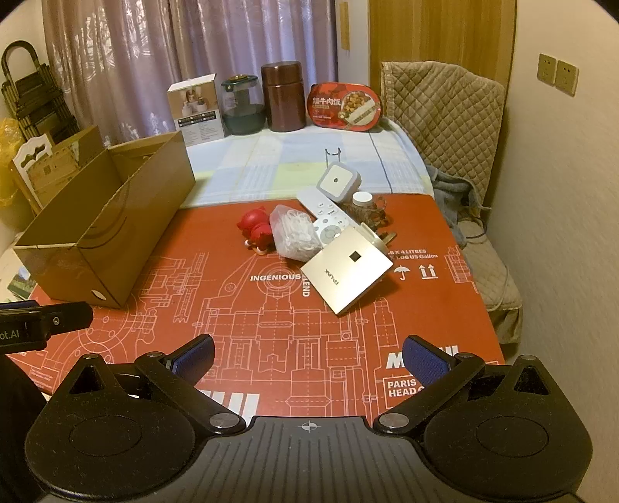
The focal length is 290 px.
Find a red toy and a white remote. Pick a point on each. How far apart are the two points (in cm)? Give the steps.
Red toy: at (254, 226), depth ≈ 41.0 cm
White remote: at (332, 221), depth ≈ 41.4 cm
Difference in the image plane ≈ 11.2 cm
Depth difference = 41.4 - 41.0 = 0.4 cm
Distance = sqrt(difference in the image plane^2 + depth difference^2) = sqrt(11.2^2 + 0.4^2) = 11.2 cm
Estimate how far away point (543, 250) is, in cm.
66.2
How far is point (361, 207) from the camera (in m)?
0.433
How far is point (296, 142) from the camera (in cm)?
66.9
